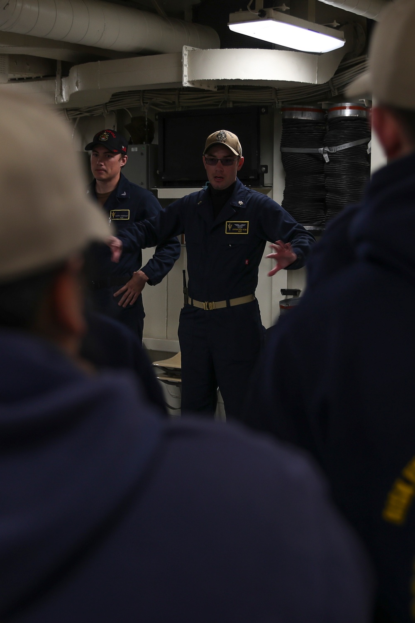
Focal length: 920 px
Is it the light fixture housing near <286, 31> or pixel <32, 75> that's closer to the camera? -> It looks like the light fixture housing near <286, 31> is nearer.
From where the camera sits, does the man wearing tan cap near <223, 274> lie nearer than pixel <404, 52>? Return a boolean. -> false
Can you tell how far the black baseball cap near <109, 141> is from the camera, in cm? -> 438 cm or so.
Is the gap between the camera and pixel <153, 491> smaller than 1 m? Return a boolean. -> false
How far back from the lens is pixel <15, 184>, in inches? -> It's roughly 79 in from the lens.
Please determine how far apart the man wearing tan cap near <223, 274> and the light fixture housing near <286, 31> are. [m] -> About 1.19 m apart.
